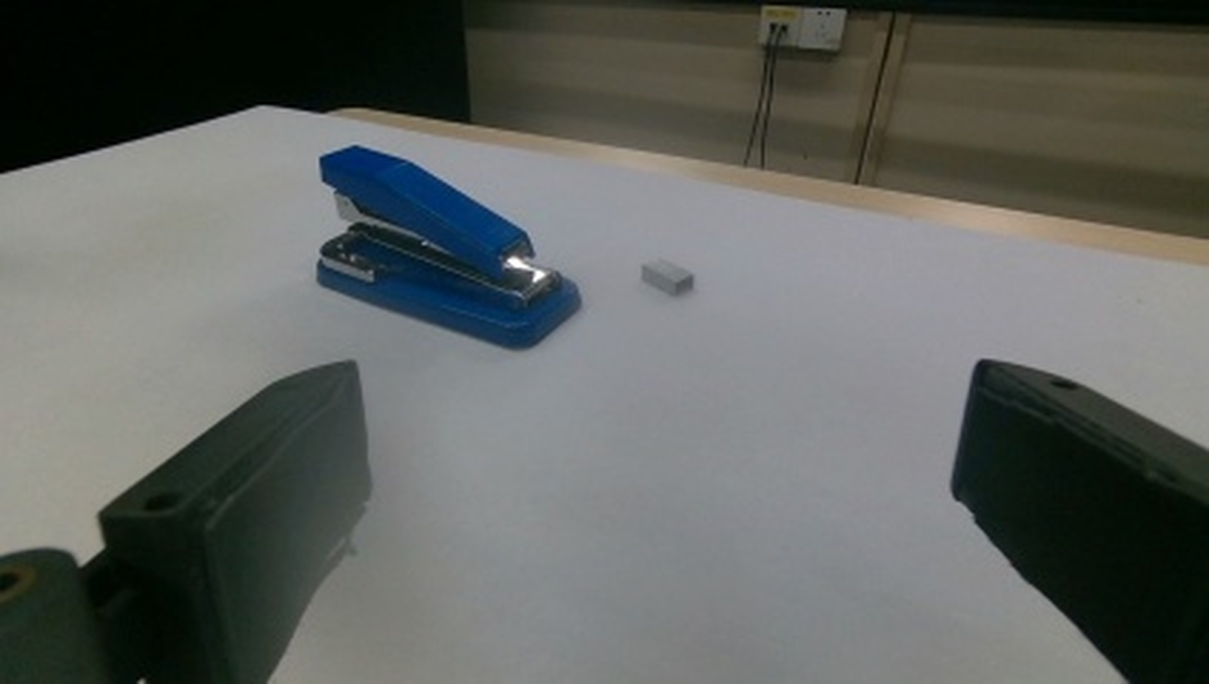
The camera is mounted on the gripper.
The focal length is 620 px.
Is the blue stapler under 0.031 m across? no
At a 0.011 m opening, is the blue top cover seen at 392,189 narrow enough for the gripper fingers? no
